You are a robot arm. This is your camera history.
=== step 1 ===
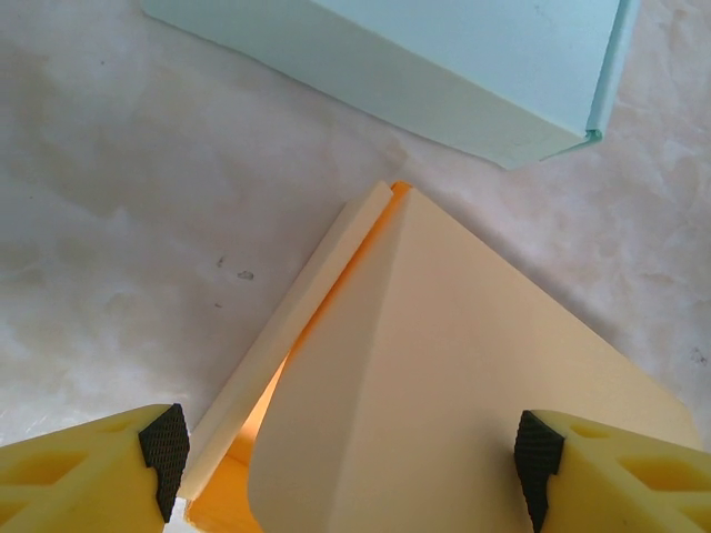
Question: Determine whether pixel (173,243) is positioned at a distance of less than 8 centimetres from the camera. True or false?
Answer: False

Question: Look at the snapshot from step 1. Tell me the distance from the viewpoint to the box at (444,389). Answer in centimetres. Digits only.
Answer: 9.5

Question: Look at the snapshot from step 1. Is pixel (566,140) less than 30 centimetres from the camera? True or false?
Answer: True

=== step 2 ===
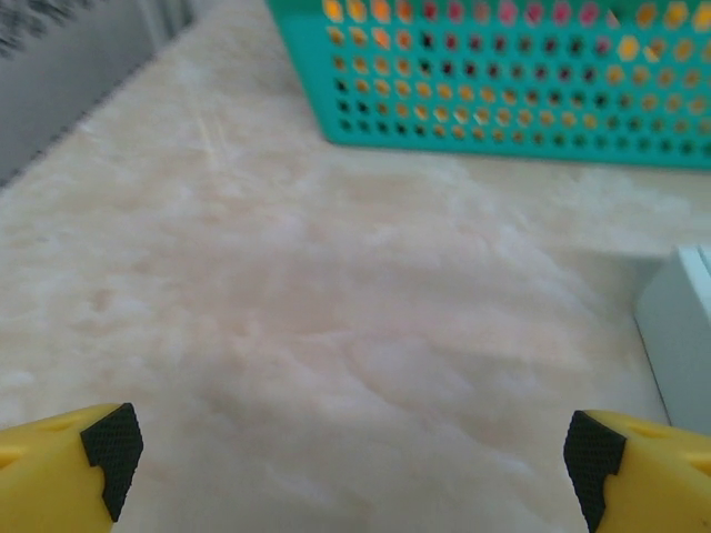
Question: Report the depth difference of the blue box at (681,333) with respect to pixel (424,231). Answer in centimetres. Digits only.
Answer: -7.2

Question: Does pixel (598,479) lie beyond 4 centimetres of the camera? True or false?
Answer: True

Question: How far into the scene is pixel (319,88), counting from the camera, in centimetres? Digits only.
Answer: 23.2

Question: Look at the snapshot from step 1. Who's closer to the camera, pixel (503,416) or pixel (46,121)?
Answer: pixel (503,416)

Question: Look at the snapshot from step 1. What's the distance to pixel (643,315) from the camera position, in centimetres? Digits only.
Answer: 21.1

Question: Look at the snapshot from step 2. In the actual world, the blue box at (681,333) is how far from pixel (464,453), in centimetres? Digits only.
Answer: 8.5

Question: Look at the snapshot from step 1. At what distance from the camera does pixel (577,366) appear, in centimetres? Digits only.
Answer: 12.9

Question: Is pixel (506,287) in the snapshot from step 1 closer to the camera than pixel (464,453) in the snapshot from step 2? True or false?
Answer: True

